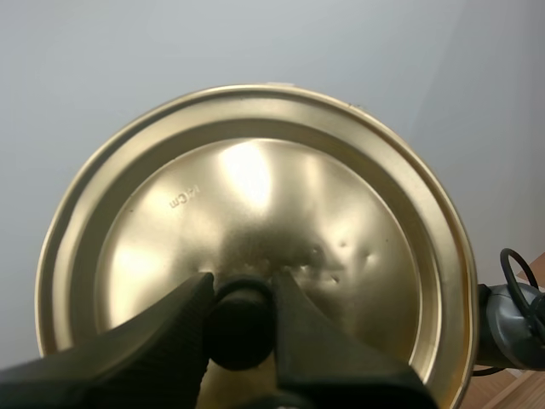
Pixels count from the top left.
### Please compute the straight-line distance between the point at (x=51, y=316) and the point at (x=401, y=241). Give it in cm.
I'd say 14.7 centimeters.

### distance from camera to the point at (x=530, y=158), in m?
Roughly 0.607 meters.

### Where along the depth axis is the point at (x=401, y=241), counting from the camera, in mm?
136 millimeters.

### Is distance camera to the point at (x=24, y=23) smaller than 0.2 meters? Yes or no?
No.

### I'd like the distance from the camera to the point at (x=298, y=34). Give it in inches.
Roughly 17.9 inches from the viewpoint.

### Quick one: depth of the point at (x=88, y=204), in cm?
Approximately 13.5 centimeters.

